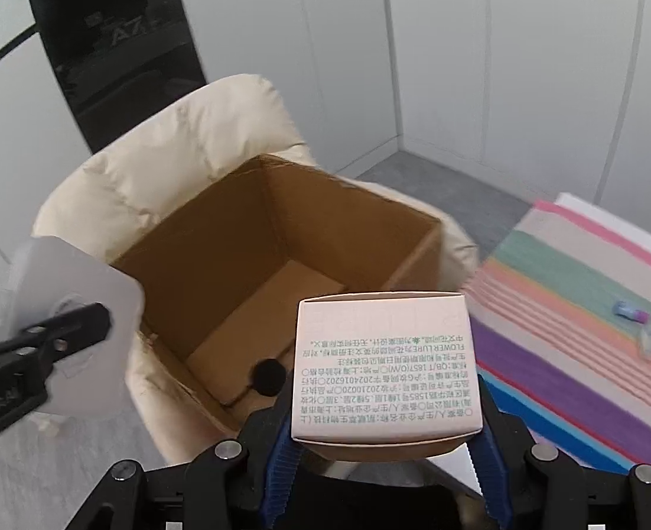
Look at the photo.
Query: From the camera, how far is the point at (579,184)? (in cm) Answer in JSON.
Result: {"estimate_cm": 96}
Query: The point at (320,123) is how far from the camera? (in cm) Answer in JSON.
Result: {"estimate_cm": 123}
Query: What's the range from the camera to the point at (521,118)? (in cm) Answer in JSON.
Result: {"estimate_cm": 100}
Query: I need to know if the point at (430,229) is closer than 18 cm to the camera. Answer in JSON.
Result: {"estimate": false}
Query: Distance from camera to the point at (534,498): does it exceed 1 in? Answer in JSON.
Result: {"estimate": true}
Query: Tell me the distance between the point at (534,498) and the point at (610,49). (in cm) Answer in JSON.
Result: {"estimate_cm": 109}
